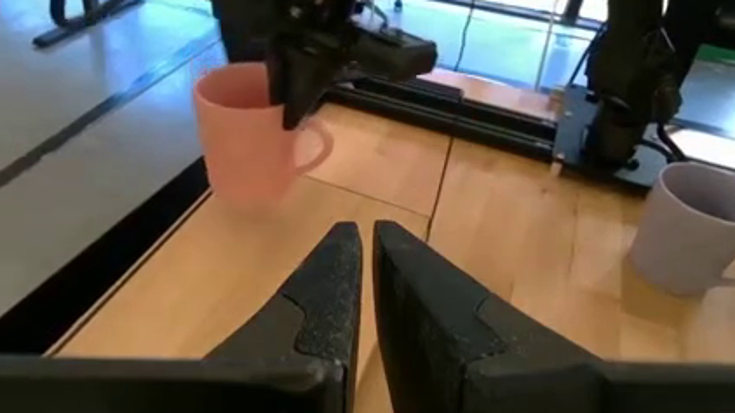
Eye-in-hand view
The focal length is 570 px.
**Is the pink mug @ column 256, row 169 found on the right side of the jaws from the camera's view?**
No.

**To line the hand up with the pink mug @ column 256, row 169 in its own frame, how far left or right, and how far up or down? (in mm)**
The in-plane displacement from the gripper axis to the pink mug @ column 256, row 169 amounts to 56 mm left and 127 mm down.

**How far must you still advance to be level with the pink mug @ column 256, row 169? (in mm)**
Along the tool axis, the pink mug @ column 256, row 169 sits beyond the tool tip by 342 mm.

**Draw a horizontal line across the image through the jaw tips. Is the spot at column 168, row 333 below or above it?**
In the image, the spot at column 168, row 333 is below the jaw tips.

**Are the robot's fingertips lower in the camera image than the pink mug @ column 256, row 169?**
Yes.

